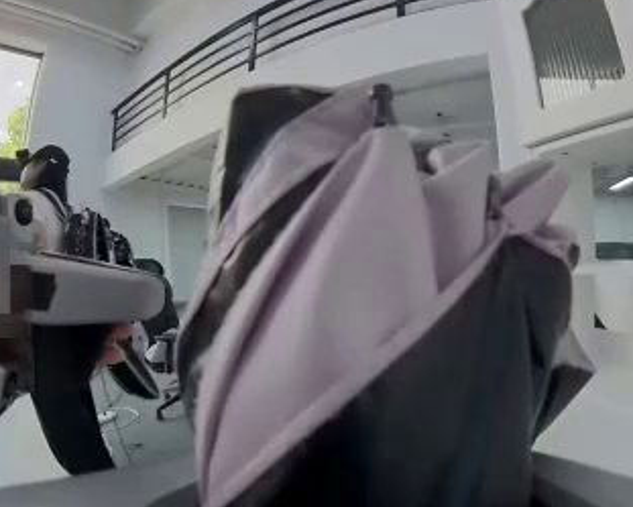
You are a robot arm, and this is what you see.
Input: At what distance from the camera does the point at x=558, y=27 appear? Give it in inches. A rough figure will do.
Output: 16 in
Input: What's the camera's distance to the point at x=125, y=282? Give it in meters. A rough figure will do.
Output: 0.15 m
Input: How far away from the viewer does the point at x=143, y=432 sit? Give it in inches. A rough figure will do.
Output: 70 in
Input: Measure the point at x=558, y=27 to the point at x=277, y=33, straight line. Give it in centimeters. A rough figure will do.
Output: 301 cm
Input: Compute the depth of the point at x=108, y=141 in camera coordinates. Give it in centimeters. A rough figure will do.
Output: 414 cm
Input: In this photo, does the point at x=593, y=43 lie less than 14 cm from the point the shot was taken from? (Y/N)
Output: N
